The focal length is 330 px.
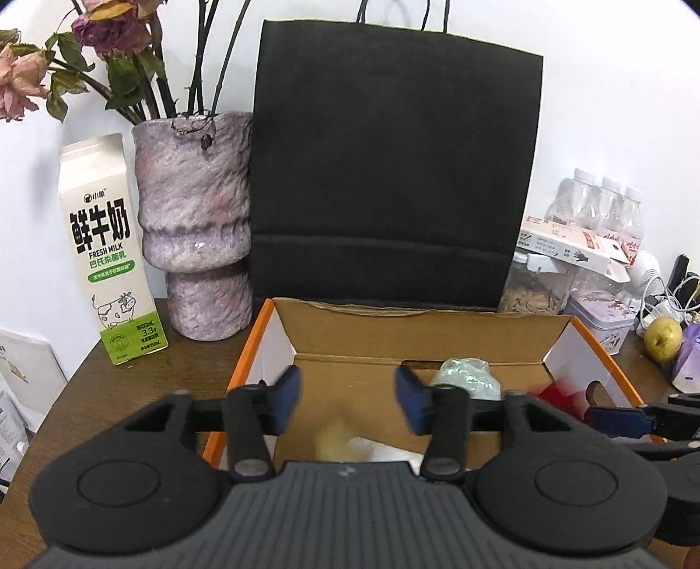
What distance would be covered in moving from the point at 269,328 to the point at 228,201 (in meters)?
0.12

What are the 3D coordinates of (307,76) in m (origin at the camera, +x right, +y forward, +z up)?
(-0.033, 0.226, 0.178)

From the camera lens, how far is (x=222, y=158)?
0.837 ft

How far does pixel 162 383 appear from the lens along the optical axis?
0.921 ft

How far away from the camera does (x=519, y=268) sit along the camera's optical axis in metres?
0.32

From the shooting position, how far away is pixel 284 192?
0.27 meters

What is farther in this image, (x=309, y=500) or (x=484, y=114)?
(x=484, y=114)

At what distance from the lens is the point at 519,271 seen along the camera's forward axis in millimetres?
330

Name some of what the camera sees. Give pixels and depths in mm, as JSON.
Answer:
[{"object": "pale yellow block", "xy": [335, 440], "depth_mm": 248}, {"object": "milk carton", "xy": [110, 250], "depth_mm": 246}, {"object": "cardboard box", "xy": [420, 326], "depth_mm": 311}, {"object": "black paper bag", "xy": [394, 166], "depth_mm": 263}, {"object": "vase", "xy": [195, 223], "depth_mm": 266}]

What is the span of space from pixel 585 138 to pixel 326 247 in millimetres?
403

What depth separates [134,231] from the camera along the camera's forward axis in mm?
258

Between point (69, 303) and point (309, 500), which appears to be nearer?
point (309, 500)

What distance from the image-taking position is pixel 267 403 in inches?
3.85

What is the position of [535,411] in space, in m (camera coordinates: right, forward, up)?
(0.058, 0.083, -0.037)

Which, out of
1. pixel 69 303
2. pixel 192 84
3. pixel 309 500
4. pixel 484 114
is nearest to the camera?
pixel 309 500

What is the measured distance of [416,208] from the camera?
280 mm

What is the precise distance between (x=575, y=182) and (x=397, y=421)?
0.38m

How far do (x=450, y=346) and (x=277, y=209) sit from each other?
21.7 cm
